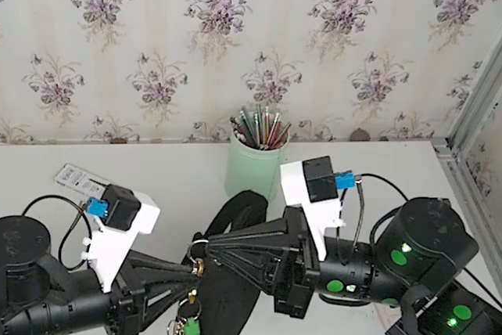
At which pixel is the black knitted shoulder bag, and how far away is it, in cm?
(224, 304), 55.7 cm
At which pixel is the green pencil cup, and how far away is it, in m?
(245, 165), 1.055 m
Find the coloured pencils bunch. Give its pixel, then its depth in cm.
(263, 129), 107.3 cm
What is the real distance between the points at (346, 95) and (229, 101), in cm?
24.1
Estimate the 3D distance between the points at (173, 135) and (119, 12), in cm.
30.7
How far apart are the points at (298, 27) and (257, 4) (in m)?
0.092
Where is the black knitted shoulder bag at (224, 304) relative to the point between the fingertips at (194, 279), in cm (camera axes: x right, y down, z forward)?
2.8, 1.9, -3.4
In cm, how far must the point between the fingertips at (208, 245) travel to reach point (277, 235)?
6.9
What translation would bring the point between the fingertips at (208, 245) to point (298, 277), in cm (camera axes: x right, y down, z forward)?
8.8, 3.1, -0.8
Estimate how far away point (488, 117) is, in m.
1.180
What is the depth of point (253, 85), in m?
1.184
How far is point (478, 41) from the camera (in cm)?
108.1
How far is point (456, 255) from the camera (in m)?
0.470
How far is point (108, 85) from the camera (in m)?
1.164
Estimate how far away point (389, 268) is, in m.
0.512
